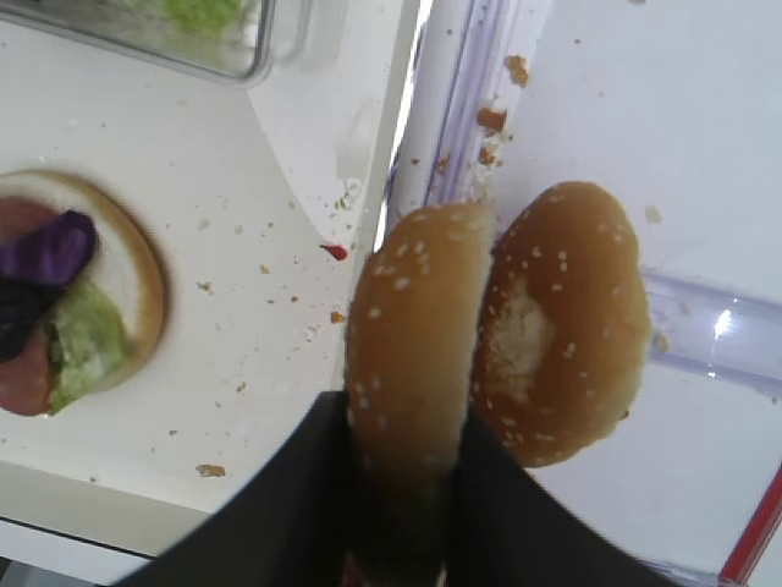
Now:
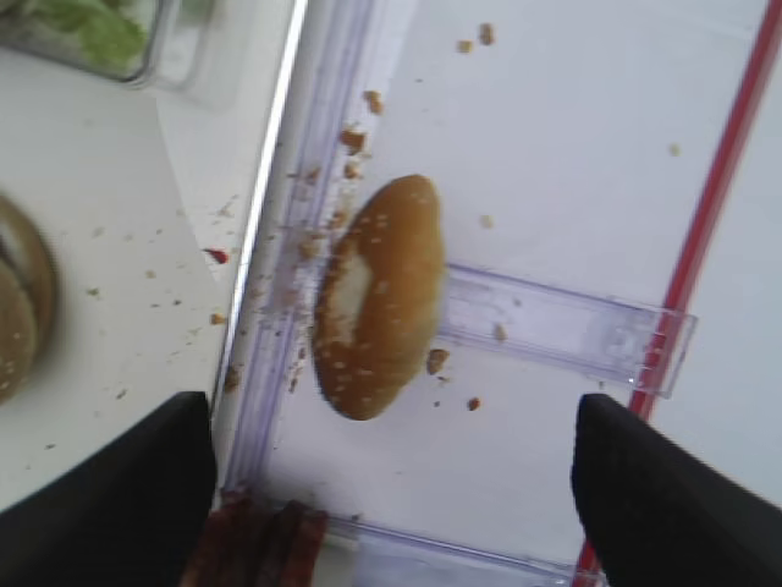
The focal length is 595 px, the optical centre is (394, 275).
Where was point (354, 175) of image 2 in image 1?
[492, 160]
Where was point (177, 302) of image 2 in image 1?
[294, 299]
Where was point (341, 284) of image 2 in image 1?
[504, 325]
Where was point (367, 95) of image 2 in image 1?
[510, 62]
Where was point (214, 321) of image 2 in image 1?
[334, 318]
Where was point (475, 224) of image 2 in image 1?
[641, 216]
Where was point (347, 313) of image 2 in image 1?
[517, 365]
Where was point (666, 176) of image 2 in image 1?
out of view
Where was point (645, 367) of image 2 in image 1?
out of view
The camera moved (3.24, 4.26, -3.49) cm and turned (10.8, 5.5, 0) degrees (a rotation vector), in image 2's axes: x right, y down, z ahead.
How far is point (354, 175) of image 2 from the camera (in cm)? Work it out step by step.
In image 1: (492, 160)
Lens distortion: small
With the camera's turn undone = (492, 160) rotated by (-10.8, -5.5, 0) degrees = (433, 274)
Parallax in y = 274 − 175 = 99 px
Pixels from centre = 274 − 275 = -1 px
Depth = (focal length × move down − pixels from centre × move ahead) ÷ parallax = (595 × 4.26 − (-1) × (-3.49)) ÷ 99 = (2534.7 − 3.49) ÷ 99 = 2531.21 ÷ 99 = 25.6 cm
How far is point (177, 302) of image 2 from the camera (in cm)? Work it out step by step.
In image 1: (294, 299)
Lens distortion: small
With the camera's turn undone = (294, 299) rotated by (-10.8, -5.5, 0) degrees = (230, 415)
Parallax in y = 415 − 302 = 113 px
Pixels from centre = 415 − 275 = 140 px
Depth = (focal length × move down − pixels from centre × move ahead) ÷ parallax = (595 × 4.26 − 140 × (-3.49)) ÷ 113 = (2534.7 − (-488.6)) ÷ 113 = 3023.3 ÷ 113 = 26.8 cm
